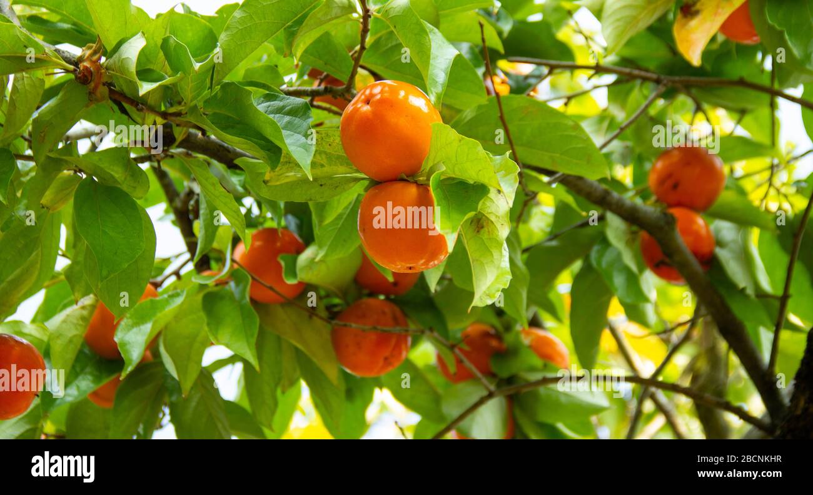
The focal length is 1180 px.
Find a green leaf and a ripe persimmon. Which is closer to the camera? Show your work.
Green leaf: pixel (534, 135), depth ~ 91.6 cm
Ripe persimmon: pixel (388, 129), depth ~ 73.5 cm
Comparison: 73.5 < 91.6
Closer to the camera: ripe persimmon
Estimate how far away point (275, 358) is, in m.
1.065
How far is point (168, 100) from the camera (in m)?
0.797
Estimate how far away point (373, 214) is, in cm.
74.4
